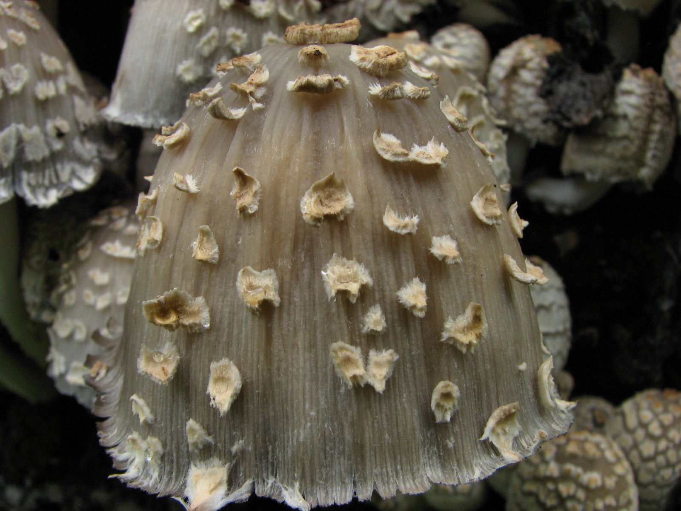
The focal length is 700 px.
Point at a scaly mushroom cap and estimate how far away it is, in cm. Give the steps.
Location: (92, 299)
Edges: (67, 394), (118, 206)
Size in the image = sqrt((118 - 67)^2 + (394 - 206)^2) = 195 px
True size: about 2.7 cm
Distance = focal length * true size / size in the image = 700 * 2.7 / 195 = 9.7 cm
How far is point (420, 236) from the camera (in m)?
0.07
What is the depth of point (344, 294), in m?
0.07
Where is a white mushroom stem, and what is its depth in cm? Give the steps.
Location: (566, 193)
Edges: (525, 192), (606, 193)
Size in the image = sqrt((606 - 525)^2 + (193 - 192)^2) = 81 px
True size: about 1.3 cm
Distance = focal length * true size / size in the image = 700 * 1.3 / 81 = 11.2 cm
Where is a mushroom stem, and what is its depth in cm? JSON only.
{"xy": [623, 33], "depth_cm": 11.5}
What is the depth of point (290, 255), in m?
0.07
